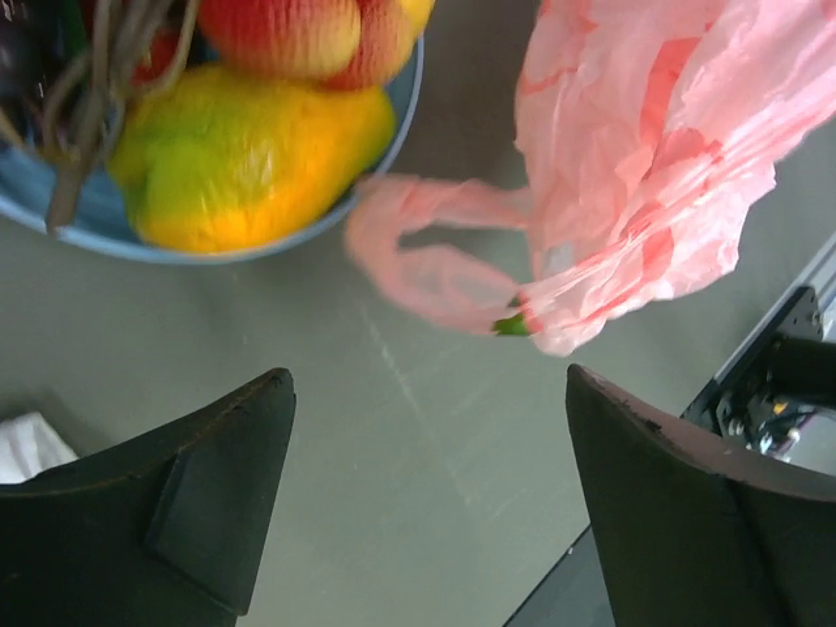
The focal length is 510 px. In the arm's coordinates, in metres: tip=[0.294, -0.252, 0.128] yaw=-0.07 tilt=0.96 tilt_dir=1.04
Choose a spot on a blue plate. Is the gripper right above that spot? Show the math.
Blue plate: pixel (99, 229)
Spot straight below the gripper: (305, 345)
Error right in the image ≈ -0.083 m
Error up in the image ≈ 0.048 m
Image right, in the arm's axes = (cos(yaw), sin(yaw)) = (cos(-0.07), sin(-0.07)) = (0.998, -0.070)
Image up, in the arm's axes = (-sin(yaw), cos(yaw)) = (0.070, 0.998)
Move = error right × image right + error up × image up = -0.083 × (0.998, -0.070) + 0.048 × (0.070, 0.998) = (-0.079, 0.054) m
Target = tip + move = (0.294, -0.252) + (-0.079, 0.054) = (0.215, -0.198) m
Length of the move = √((-0.079)² + 0.054²) = 0.096 m
Lined up (within 0.02 m)? 0.096 ≥ 0.02, so no
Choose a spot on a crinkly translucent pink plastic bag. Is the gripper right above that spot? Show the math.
Crinkly translucent pink plastic bag: pixel (660, 107)
Spot straight below the gripper: (305, 345)
Error right in the image ≈ 0.056 m
Error up in the image ≈ 0.078 m
Image right, in the arm's axes = (cos(yaw), sin(yaw)) = (cos(-0.07), sin(-0.07)) = (0.998, -0.070)
Image up, in the arm's axes = (-sin(yaw), cos(yaw)) = (0.070, 0.998)
Move = error right × image right + error up × image up = 0.056 × (0.998, -0.070) + 0.078 × (0.070, 0.998) = (0.061, 0.074) m
Target = tip + move = (0.294, -0.252) + (0.061, 0.074) = (0.355, -0.178) m
Length of the move = √(0.061² + 0.074²) = 0.096 m
Lined up (within 0.02 m)? 0.096 ≥ 0.02, so no
